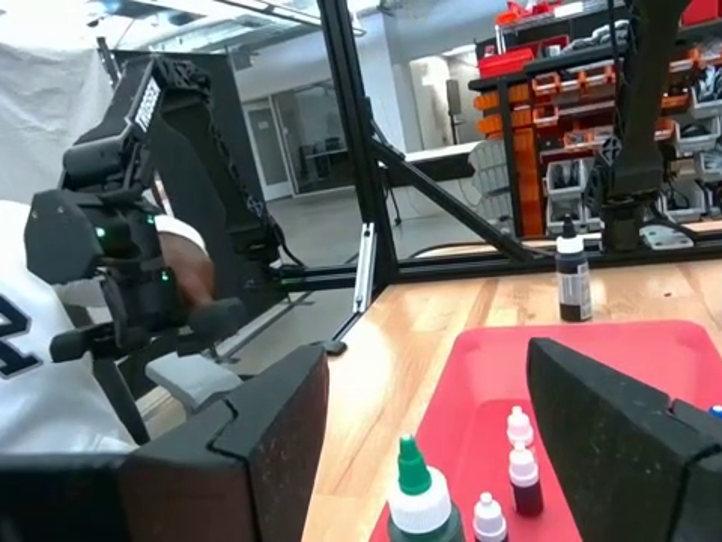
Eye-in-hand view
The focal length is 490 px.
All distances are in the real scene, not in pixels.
A straight line from pixel (412, 71) to pixel (430, 312) would be 10.9 ft long.
Measured from the camera, pixel (655, 71) is 1.7 ft away.
Pixel (283, 57) sits deeper in the scene than pixel (340, 53), by 10.2 ft.
The direct distance between pixel (294, 63) and pixel (384, 56) works out to 2.3 ft.
